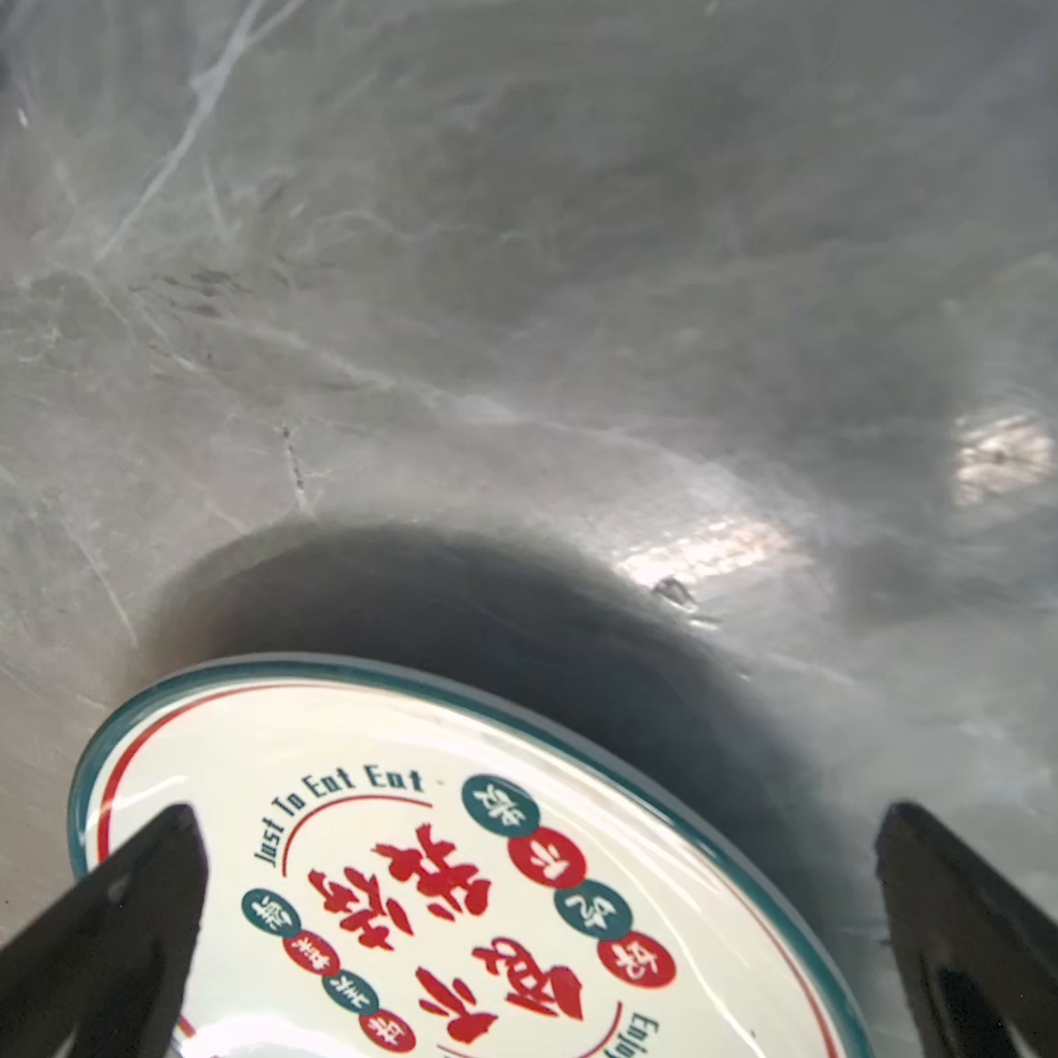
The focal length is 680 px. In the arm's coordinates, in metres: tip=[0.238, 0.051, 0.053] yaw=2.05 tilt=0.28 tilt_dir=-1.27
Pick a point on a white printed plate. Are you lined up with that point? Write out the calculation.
White printed plate: at (478, 909)
Where the gripper would land: (612, 627)
Offset right in the picture ≈ -0.030 m
Offset up in the picture ≈ -0.084 m
Picture right, in the arm's axes = (cos(yaw), sin(yaw)) = (cos(2.05), sin(2.05)) = (-0.461, 0.887)
Picture up, in the arm's axes = (-sin(yaw), cos(yaw)) = (-0.887, -0.461)
Move = offset right · picture right + offset up · picture up = -0.030 · (-0.461, 0.887) + (-0.084) · (-0.887, -0.461) = (0.088, 0.012) m
Target = tip + move = (0.238, 0.051) + (0.088, 0.012) = (0.326, 0.063) m
Length of the move = √(0.088² + 0.012²) = 0.089 m
Lined up (within 0.02 m)? 0.089 ≥ 0.02, so no
